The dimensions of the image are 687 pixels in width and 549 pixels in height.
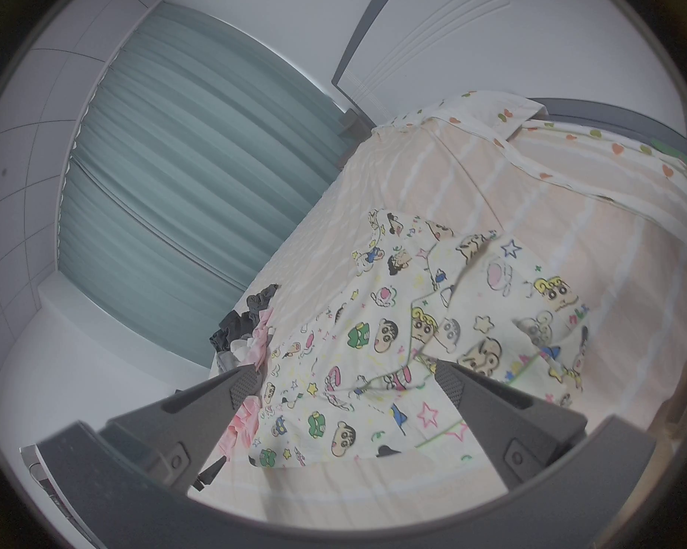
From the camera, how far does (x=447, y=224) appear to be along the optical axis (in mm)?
287

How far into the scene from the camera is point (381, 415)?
21.5cm

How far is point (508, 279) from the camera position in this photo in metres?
0.184

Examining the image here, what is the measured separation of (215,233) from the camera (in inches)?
55.65

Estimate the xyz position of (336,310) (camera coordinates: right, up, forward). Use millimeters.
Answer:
(-16, -76, 401)

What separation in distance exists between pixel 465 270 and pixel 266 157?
5.014 feet

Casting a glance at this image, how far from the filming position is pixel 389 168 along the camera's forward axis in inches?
16.02

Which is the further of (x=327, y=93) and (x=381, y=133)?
(x=327, y=93)

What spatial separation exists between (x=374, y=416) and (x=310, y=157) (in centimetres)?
160.9

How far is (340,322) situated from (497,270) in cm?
27.3

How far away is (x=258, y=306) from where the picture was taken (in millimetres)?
790

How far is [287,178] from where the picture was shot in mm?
1361

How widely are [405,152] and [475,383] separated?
444 millimetres

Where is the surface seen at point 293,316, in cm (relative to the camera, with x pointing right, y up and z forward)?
(-15.2, -12.8, 57.0)

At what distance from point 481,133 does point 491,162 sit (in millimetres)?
70

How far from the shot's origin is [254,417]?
1.319 feet

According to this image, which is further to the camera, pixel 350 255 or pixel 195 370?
pixel 195 370

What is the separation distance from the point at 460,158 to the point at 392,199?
160 mm

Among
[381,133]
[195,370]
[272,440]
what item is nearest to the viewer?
[272,440]

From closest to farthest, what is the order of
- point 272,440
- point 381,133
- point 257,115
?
point 272,440 → point 381,133 → point 257,115

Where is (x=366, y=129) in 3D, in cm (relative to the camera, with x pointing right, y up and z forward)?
(15.5, 95.3, 107.9)

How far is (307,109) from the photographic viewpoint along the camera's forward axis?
1160mm

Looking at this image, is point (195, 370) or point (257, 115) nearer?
point (257, 115)
